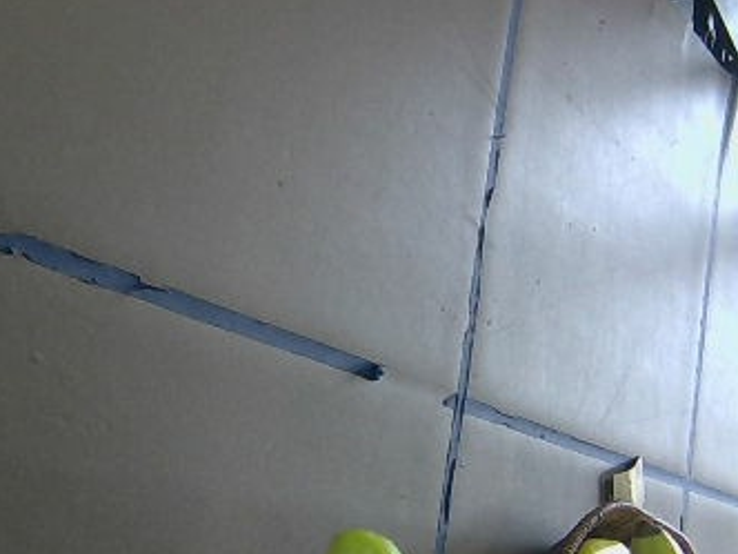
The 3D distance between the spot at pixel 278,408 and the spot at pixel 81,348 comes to 126 millimeters.
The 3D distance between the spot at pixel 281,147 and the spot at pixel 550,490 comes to 357 millimeters.
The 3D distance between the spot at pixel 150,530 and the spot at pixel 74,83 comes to 192 millimeters.
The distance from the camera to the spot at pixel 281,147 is 518 millimeters.
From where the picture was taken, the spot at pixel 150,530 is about 440 millimeters away.
